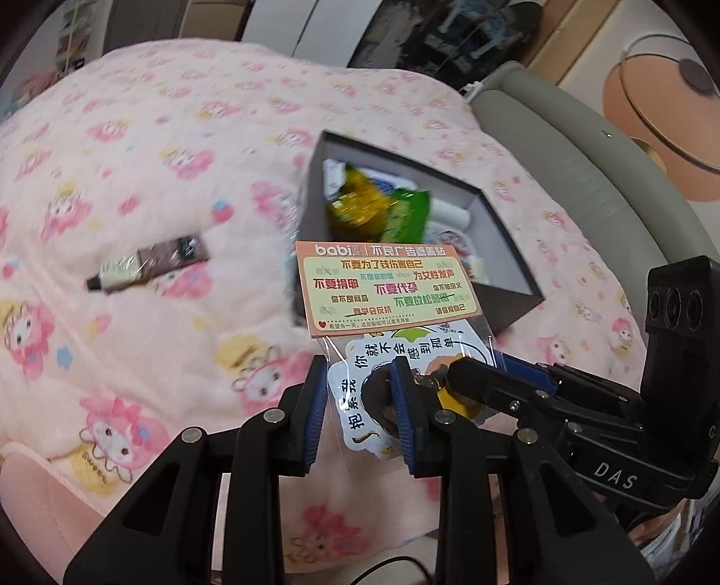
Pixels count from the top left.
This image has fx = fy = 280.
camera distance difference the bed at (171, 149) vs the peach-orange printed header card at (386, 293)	17.1 centimeters
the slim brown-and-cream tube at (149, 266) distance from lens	22.0 centimeters
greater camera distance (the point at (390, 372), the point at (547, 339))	the point at (547, 339)
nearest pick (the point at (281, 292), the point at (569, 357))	the point at (281, 292)
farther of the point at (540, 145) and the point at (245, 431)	the point at (540, 145)
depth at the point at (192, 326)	21.4 centimeters
